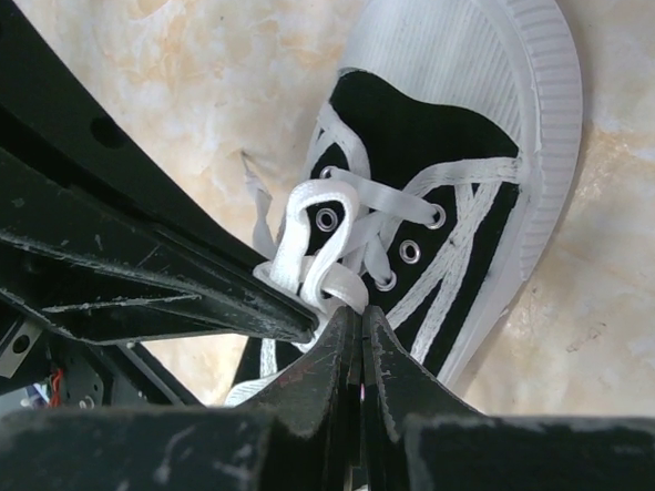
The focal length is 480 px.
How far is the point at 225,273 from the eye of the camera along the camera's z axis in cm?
14.0

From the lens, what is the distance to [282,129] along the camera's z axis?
0.254 meters

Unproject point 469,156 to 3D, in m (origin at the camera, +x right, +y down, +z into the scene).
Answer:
(0.046, -0.029, 0.153)

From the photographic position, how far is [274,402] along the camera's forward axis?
0.078 meters

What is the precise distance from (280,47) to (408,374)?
202 millimetres

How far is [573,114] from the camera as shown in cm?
15.1

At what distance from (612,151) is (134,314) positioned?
174mm

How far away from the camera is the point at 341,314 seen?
0.131 metres

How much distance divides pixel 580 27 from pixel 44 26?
39.0 centimetres

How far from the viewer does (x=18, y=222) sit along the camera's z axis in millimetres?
115

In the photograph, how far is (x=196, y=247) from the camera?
13.8cm

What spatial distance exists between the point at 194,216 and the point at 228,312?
0.032m

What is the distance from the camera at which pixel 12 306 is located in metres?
0.161

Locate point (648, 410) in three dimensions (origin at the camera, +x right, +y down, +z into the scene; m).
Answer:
(0.119, 0.061, 0.165)

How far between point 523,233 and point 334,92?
8.7cm

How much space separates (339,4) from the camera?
0.720 feet

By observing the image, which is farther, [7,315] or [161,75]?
[161,75]

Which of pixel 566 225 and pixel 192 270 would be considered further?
pixel 566 225

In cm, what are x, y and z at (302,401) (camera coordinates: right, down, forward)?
(-0.4, 2.5, 7.7)

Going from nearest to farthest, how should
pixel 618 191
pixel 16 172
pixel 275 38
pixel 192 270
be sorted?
pixel 16 172
pixel 192 270
pixel 618 191
pixel 275 38

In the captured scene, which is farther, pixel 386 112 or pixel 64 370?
pixel 64 370

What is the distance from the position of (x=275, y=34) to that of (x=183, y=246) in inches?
6.06

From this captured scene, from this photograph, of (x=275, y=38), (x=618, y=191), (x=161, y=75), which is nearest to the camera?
(x=618, y=191)
